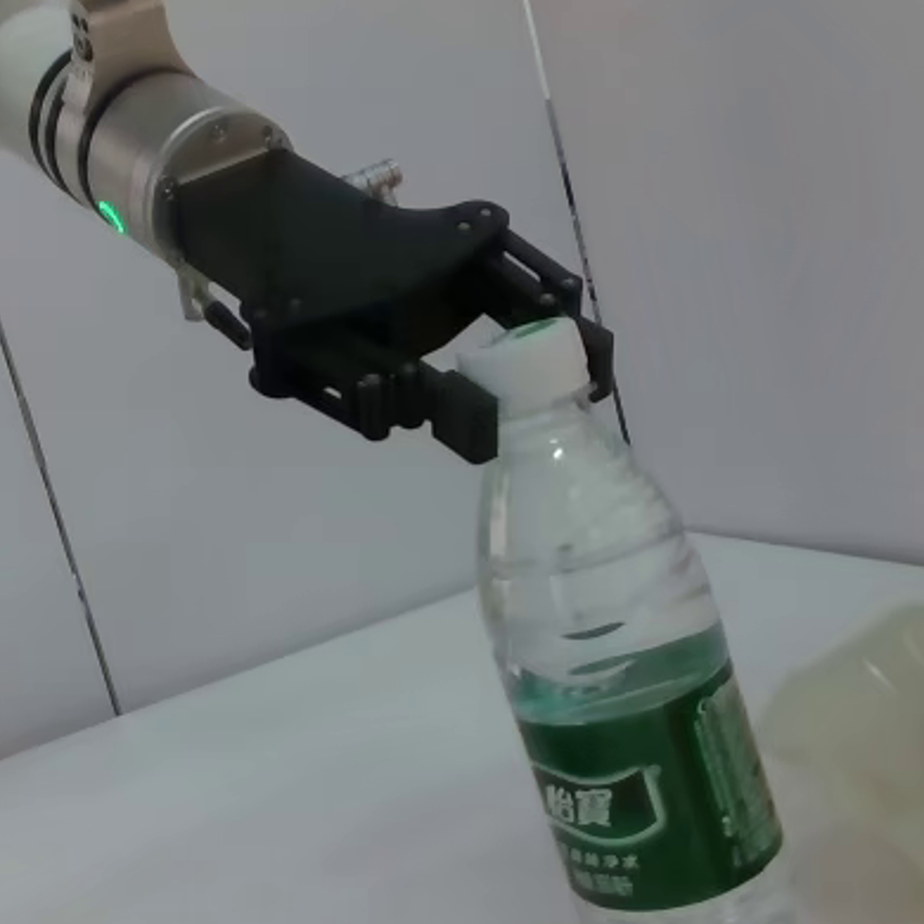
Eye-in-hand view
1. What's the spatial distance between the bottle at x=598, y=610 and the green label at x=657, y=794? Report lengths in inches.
2.1 in.
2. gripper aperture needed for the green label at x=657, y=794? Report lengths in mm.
61 mm.
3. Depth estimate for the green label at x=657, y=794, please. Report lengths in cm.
38.9 cm.
